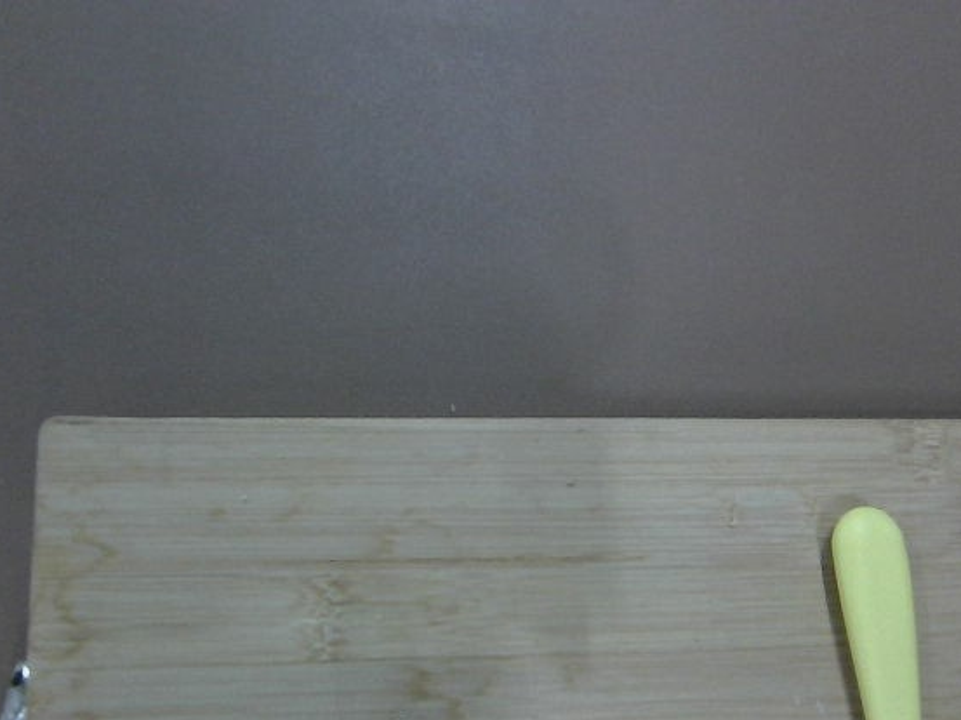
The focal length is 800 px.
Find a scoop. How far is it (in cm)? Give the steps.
Pixel: (869, 552)
Edge pixels: (855, 676), (916, 667)
Span in the image = sqrt((916 - 855)**2 + (676 - 667)**2) = 62 px
Physical span ~ 1.8 cm
Depth = focal length * physical span / span in the image = 800 * 1.8 / 62 = 23.2 cm
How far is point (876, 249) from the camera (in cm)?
26.2
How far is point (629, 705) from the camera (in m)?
0.215
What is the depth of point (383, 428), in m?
0.217
